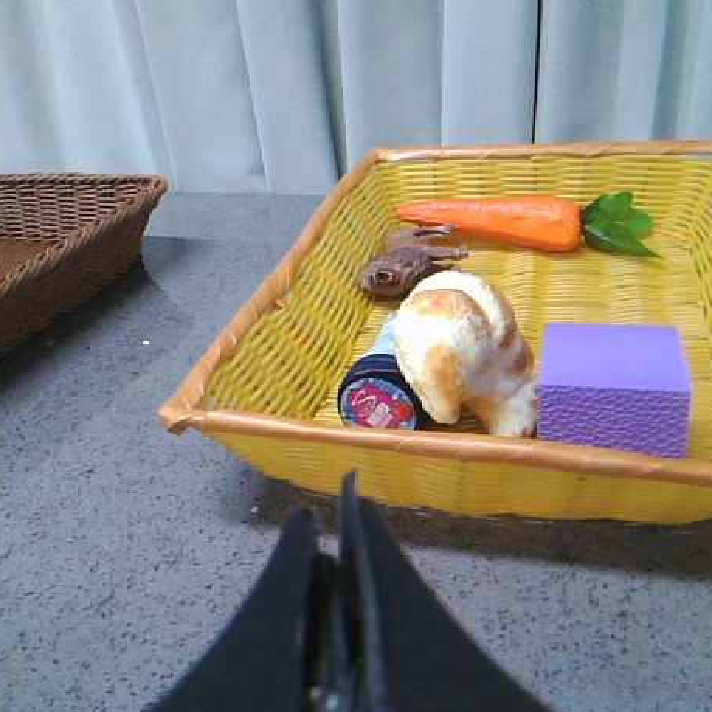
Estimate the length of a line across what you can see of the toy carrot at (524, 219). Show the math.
Real size ≈ 18.8 cm
Endpoints: (397, 215), (650, 224)
Size in the image = √((650 − 397)² + (224 − 215)²) = 253 px
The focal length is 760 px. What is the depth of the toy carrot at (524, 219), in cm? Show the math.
Depth = focal length × real size / size in the image = 760 × 18.8 / 253 = 56.5 cm
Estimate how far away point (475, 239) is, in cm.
60.0
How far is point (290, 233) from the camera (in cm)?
71.8
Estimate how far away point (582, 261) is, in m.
0.564
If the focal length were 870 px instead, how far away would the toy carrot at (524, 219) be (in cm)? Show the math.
Depth = focal length × real size / size in the image = 870 × 18.8 / 253 = 64.6 cm
